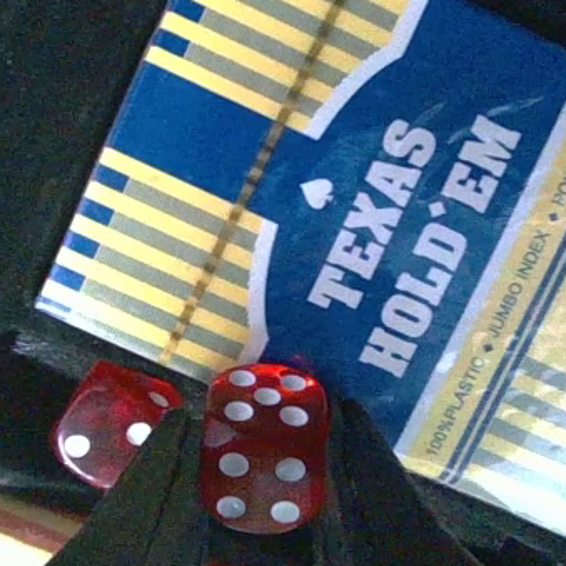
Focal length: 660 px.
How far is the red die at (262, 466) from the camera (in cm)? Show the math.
Physical size: about 2.1 cm
Opposite edges: (258, 533), (269, 365)
Apparent size = sqrt((269 - 258)^2 + (533 - 365)^2) = 168 px
Depth = focal length * physical size / apparent size = 660 * 2.1 / 168 = 8.2 cm
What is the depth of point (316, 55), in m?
0.091
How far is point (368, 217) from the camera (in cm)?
9.3
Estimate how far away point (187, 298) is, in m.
0.094
